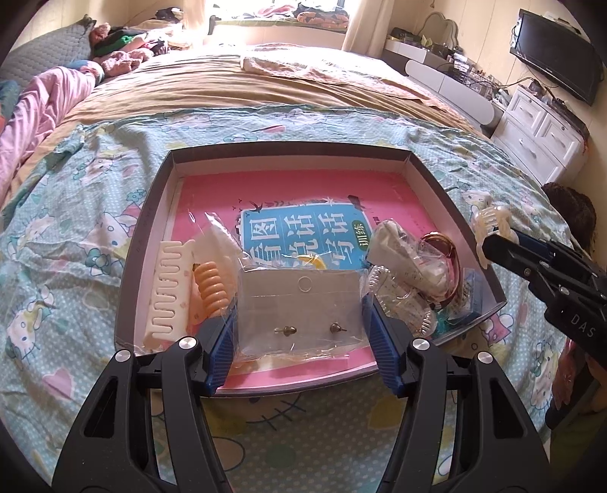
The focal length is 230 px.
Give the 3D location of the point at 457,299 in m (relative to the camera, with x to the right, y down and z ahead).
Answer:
(0.129, 0.048, 0.160)

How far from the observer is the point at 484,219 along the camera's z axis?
12.6 centimetres

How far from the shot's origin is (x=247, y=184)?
0.793 feet

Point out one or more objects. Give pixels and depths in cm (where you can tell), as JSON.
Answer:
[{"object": "white comb clip", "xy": [170, 291], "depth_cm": 12.3}, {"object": "shallow grey box", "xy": [144, 227], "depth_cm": 15.8}, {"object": "TV", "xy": [553, 53]}, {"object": "orange coil tie", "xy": [213, 284]}, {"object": "earring card", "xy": [300, 303], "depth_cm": 10.6}, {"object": "white dresser", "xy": [538, 129]}]

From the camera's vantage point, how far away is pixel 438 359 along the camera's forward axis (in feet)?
0.209

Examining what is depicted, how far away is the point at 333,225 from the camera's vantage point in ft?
0.716

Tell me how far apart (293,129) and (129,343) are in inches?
13.70

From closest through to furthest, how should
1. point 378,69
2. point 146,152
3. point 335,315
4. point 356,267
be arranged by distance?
point 335,315 < point 356,267 < point 146,152 < point 378,69

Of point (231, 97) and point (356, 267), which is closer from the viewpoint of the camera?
point (356, 267)

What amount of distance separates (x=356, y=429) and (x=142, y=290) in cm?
18.0

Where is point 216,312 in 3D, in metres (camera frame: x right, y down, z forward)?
(-0.054, 0.044, 0.133)

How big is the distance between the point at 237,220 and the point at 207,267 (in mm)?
74

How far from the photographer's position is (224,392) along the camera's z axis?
0.097 metres

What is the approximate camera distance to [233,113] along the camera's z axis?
0.368 meters

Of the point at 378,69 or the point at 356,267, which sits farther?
the point at 378,69

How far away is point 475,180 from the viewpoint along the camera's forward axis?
334 millimetres

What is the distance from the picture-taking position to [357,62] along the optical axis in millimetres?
953

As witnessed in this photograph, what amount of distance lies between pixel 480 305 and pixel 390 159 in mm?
211
